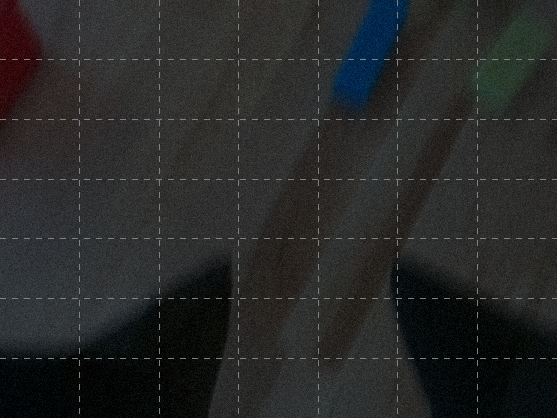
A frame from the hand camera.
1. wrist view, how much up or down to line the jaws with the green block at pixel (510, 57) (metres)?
up by 0.068
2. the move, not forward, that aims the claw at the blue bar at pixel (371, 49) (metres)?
right by 0.048, up by 0.072
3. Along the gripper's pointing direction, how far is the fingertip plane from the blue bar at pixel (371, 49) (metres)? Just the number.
0.174
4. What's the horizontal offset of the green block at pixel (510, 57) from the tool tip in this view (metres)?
right by 0.143
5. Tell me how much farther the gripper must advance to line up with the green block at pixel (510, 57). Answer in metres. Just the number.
0.178
